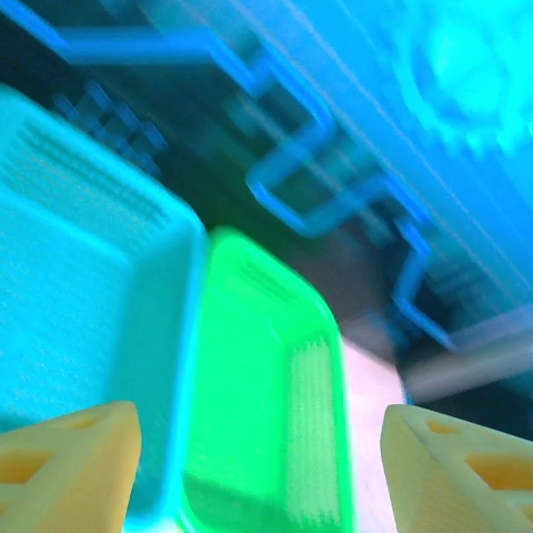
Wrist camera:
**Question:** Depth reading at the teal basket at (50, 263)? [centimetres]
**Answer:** 47.7 cm

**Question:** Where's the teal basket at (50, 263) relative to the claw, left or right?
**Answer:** left

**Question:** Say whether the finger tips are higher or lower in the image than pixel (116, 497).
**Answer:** higher

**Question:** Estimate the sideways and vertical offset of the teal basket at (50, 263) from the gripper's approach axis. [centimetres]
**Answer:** left by 23.4 cm and down by 14.2 cm

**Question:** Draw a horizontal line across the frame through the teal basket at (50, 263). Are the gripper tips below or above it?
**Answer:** below

